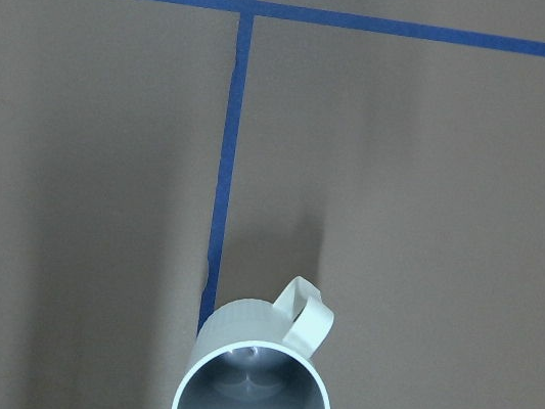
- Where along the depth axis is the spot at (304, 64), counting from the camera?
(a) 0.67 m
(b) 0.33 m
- (b)
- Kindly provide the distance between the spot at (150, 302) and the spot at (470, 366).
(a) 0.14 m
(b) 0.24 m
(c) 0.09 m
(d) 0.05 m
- (b)
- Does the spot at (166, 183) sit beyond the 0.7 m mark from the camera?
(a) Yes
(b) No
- (b)
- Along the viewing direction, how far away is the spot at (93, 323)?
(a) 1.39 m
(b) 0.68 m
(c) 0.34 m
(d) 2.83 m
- (c)
